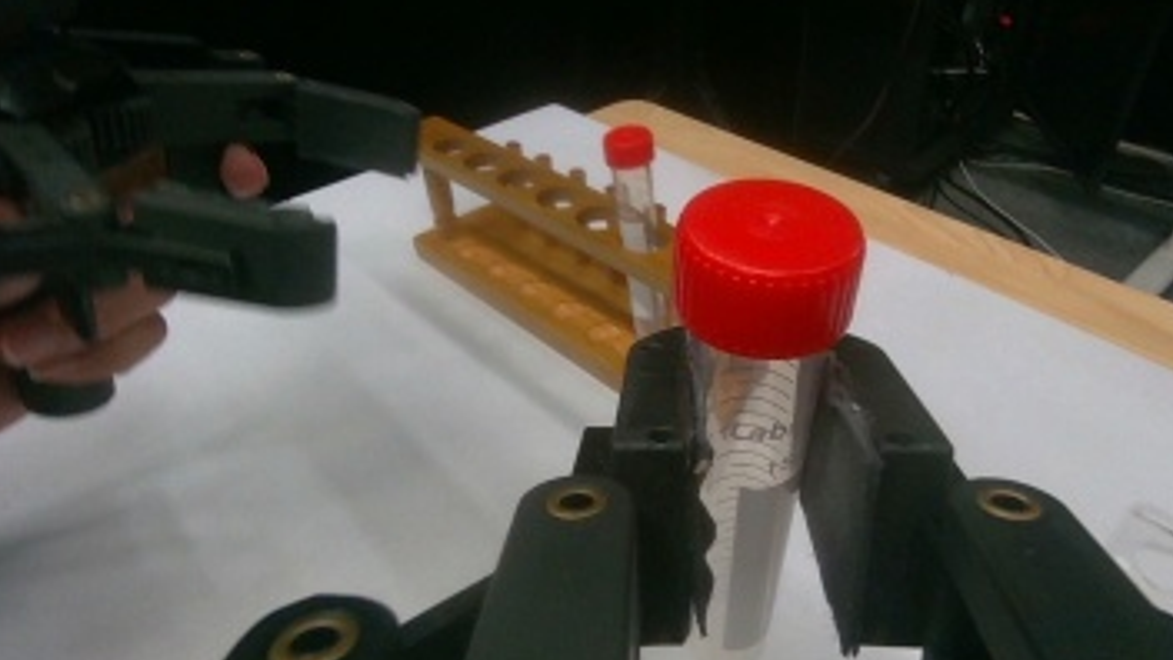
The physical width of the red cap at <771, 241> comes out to sixteen millimetres.
